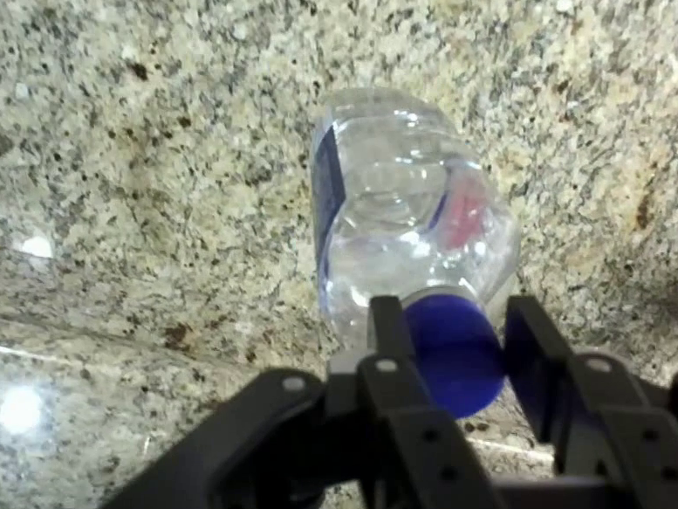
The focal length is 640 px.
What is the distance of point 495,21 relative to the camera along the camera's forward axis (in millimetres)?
416

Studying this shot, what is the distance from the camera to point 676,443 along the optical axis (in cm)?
9.5

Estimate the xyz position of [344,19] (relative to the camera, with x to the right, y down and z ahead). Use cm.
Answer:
(0.3, -14.8, 40.9)

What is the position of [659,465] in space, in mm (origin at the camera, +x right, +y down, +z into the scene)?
(46, 30, 90)

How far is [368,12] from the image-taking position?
40.7 centimetres

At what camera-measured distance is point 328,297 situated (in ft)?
0.66

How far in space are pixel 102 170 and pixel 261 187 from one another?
10.9 centimetres

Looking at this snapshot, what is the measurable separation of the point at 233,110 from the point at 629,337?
38.4 cm

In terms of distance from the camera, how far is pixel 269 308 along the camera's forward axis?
0.51 m

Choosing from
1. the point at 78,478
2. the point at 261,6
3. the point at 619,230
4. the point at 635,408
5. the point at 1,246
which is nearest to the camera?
the point at 635,408

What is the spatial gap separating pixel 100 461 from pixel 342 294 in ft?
1.00

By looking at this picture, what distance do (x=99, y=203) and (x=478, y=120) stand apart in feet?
0.90

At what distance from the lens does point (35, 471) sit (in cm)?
42.5

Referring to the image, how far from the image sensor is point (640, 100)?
0.45 metres

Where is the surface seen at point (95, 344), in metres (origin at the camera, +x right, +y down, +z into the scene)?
(-0.151, 0.056, 0.397)

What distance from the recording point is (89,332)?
1.346 feet

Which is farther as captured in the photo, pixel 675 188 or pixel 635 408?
pixel 675 188

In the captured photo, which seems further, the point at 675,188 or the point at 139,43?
the point at 675,188

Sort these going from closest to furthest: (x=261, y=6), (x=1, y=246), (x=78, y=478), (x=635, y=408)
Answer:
(x=635, y=408)
(x=261, y=6)
(x=78, y=478)
(x=1, y=246)

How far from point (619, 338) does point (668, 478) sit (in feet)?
1.67

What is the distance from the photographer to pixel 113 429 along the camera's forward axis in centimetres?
41.2

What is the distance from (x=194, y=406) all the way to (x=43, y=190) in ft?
0.61

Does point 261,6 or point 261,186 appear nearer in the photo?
point 261,6
